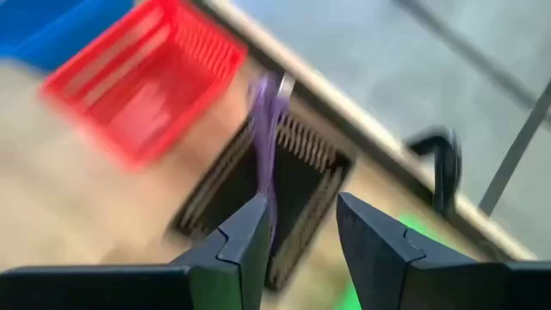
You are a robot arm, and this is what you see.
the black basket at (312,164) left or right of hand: Right.
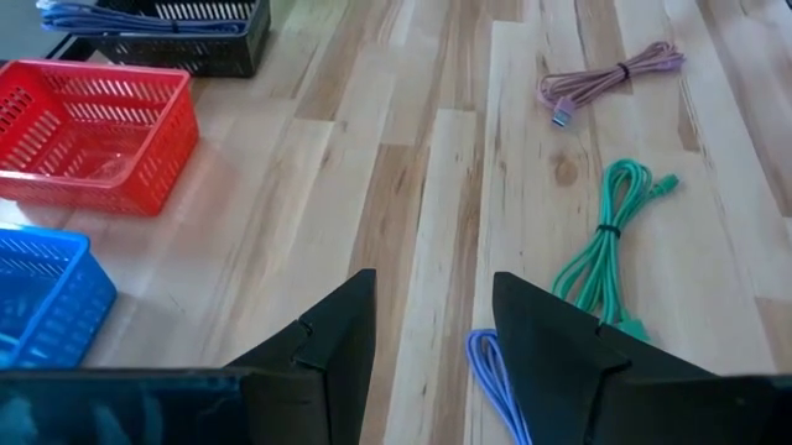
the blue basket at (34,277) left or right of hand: Left.
